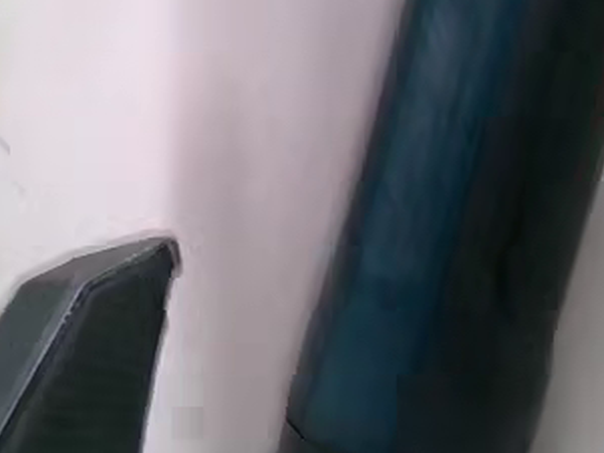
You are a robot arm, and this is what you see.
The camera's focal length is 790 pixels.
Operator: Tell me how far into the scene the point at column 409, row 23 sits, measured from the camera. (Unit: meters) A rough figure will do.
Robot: 0.11m or so.
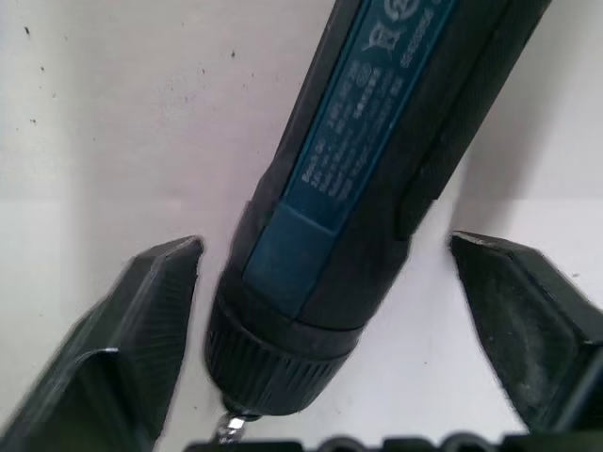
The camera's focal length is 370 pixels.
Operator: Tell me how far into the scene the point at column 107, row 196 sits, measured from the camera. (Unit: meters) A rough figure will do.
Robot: 0.11m or so.
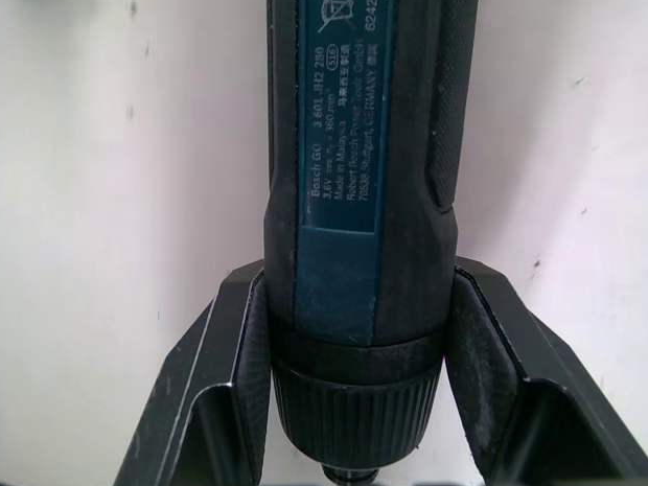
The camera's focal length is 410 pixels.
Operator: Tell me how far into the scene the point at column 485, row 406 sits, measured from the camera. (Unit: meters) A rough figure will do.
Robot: 0.07m or so.
